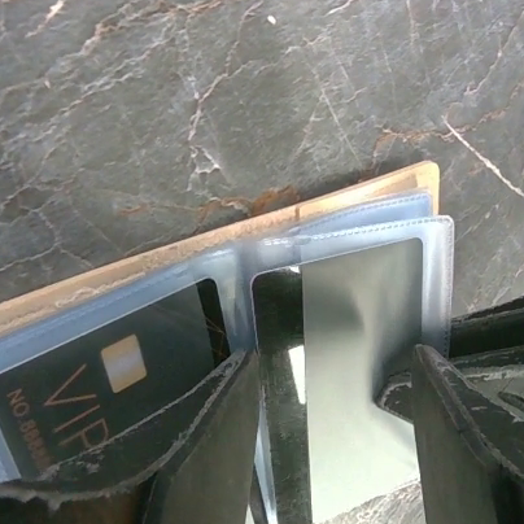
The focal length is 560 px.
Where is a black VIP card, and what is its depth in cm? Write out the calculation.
Pixel: (86, 391)
Edges: (1, 432), (222, 329)
Apparent size = √((222 − 1)² + (432 − 329)²) = 244 px
Real size ≈ 5.1 cm
Depth = focal length × real size ÷ apparent size = 560 × 5.1 ÷ 244 = 11.7 cm
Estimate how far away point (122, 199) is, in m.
0.122
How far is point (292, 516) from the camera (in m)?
0.177
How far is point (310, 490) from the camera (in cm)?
17.6
